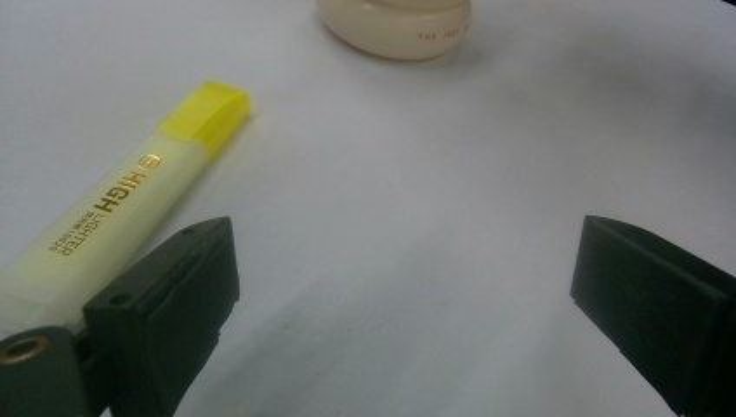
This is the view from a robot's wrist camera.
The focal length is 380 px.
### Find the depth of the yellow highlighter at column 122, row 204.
approximately 12.7 centimetres

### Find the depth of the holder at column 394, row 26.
approximately 21.4 centimetres

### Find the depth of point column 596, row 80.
approximately 26.5 centimetres

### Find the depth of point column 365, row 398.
approximately 11.6 centimetres

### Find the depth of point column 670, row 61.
approximately 30.7 centimetres

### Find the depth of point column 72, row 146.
approximately 15.6 centimetres

